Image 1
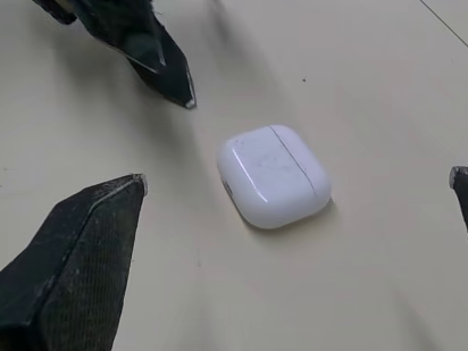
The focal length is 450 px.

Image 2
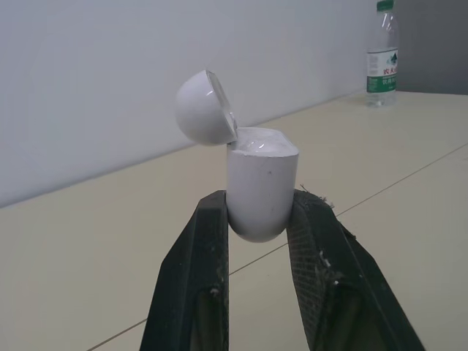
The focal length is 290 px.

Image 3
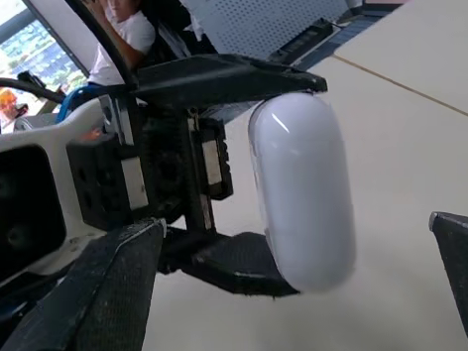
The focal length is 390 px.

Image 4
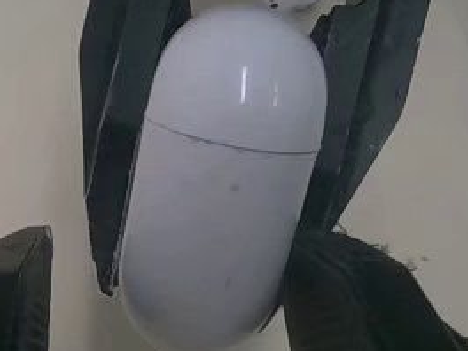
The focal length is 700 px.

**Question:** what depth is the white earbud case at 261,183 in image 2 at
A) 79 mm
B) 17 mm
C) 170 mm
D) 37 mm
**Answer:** A

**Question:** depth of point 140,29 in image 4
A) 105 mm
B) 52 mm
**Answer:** A

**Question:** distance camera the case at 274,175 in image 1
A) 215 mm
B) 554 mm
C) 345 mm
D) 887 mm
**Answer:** A

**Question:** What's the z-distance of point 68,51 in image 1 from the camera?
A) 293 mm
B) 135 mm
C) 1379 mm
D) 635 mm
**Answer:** A

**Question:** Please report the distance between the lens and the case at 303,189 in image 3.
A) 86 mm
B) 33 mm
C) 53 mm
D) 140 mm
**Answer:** A

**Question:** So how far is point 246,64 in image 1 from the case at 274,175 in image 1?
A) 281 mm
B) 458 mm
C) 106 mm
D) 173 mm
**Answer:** C

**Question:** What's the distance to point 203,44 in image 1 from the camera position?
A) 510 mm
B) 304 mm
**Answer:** B

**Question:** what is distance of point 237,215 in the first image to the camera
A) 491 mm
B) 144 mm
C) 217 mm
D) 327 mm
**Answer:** C

